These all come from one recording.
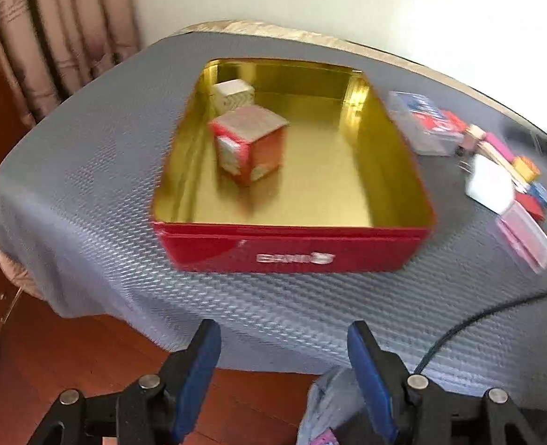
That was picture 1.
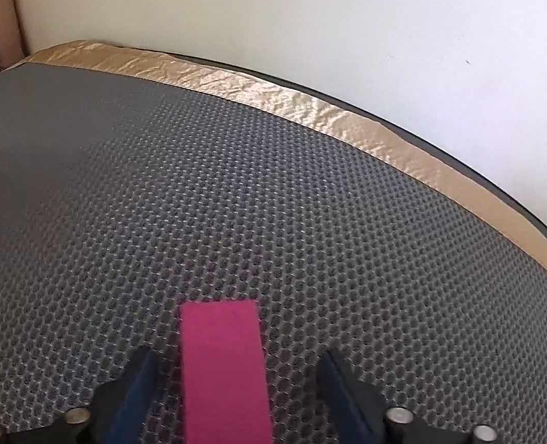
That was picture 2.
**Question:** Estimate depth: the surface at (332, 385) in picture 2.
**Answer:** Its depth is about 3.6 in.

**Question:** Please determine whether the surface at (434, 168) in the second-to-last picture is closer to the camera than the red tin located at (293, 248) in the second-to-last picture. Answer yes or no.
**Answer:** no

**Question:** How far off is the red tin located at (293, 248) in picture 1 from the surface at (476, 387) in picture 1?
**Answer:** Estimated: 6.9 in.

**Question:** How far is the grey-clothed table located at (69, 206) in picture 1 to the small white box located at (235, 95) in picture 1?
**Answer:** 8.1 in or so.

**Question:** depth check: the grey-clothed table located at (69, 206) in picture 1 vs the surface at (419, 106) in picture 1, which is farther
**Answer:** My answer is the surface at (419, 106) in picture 1.

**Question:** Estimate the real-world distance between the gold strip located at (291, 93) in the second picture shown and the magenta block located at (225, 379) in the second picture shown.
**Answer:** Somewhere around 9.6 in.

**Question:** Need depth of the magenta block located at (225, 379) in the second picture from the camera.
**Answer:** That's 3.5 in.

